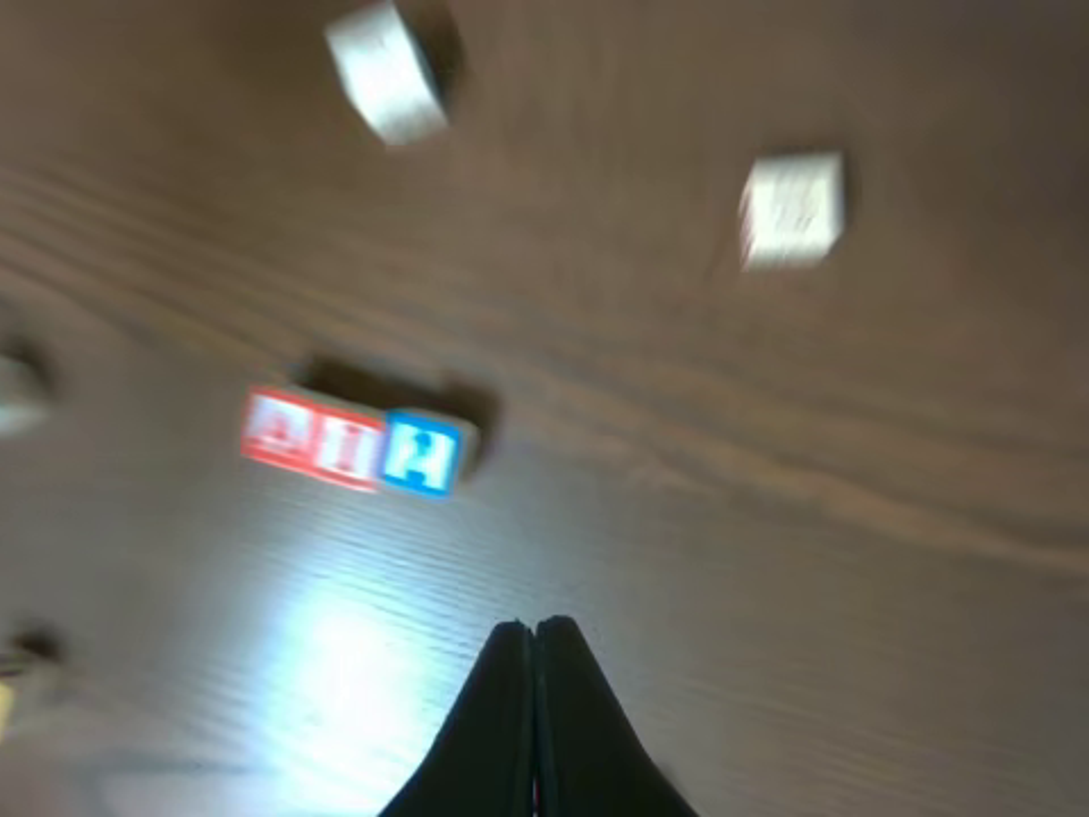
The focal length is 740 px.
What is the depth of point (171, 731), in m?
0.358
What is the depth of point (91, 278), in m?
0.358
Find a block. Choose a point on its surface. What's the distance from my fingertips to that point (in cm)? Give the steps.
Where the fingertips would meet: at (522, 675), depth ≈ 9.5 cm
Block: at (795, 182), depth ≈ 27.5 cm
Ahead = object depth - fingertip depth = 27.5 - 9.5 = 18.0 cm
Right of the fingertips ≈ 10.2 cm
Down from the fingertips ≈ -11.8 cm
Straight-line distance = sqrt(ahead^2 + right^2 + down^2) = sqrt(18.0^2 + 10.2^2 + (-11.8)^2) = 23.8 cm
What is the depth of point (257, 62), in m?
0.340
